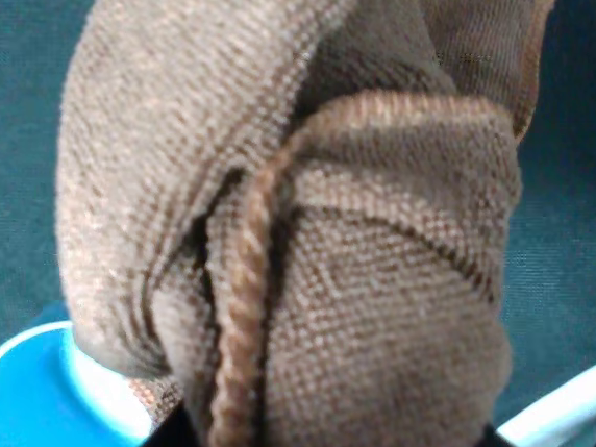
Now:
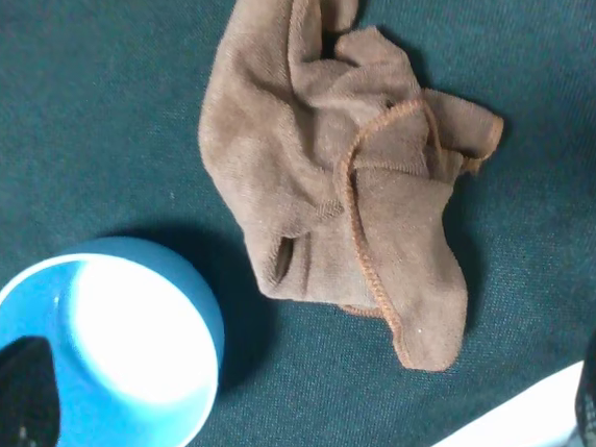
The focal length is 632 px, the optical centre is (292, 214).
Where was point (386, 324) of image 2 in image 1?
hidden
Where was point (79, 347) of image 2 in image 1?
[88, 391]
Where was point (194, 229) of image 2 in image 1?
hidden
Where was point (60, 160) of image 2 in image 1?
[37, 204]
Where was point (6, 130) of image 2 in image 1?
out of view
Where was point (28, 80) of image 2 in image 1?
out of view
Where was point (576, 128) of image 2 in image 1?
out of view
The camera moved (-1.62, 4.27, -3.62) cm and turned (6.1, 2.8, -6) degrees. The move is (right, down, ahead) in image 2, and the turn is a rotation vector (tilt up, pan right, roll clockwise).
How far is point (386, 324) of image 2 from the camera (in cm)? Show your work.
Match in image 1: hidden, so can't triangulate
Depth by eye ≈ 35.6 cm
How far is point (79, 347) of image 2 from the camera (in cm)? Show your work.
Match in image 1: (88, 391)
Lens distortion: small
With the camera's turn undone = (88, 391) rotated by (-6.1, -2.8, 6) degrees = (23, 444)
Parallax in y = 444 - 347 = 97 px
Pixels from centre = 444 - 214 = 230 px
Depth = (focal length × move down - pixels from centre × move ahead) / parallax = (632 × 4.27 - 230 × (-3.62)) / 97 = (2698.64 - (-832.6)) / 97 = 3531.24 / 97 = 36.4 cm
